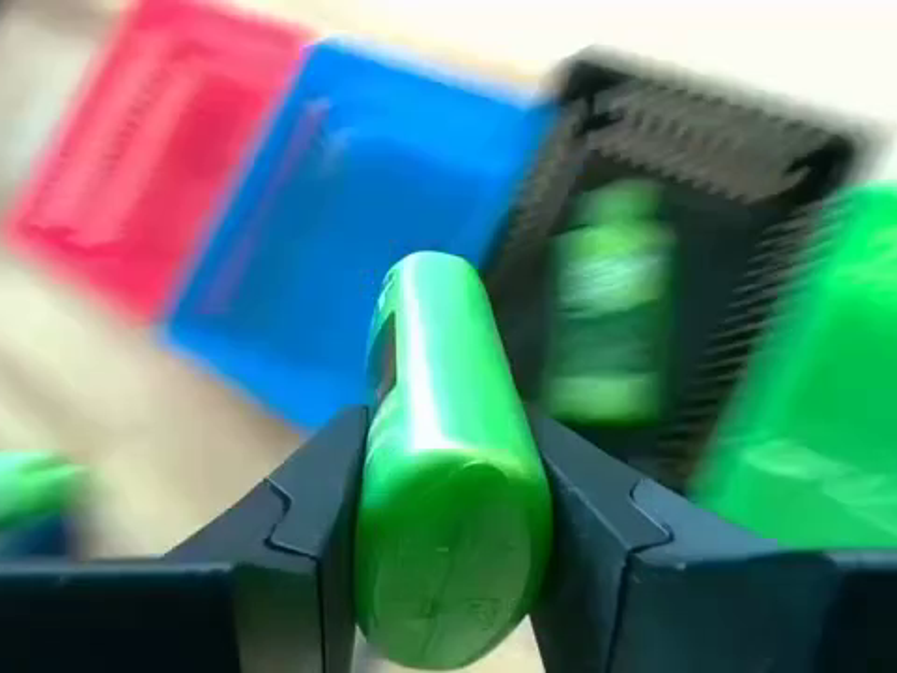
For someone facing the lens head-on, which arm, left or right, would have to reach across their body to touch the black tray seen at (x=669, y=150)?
Right

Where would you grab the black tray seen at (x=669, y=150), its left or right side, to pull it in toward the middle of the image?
Left

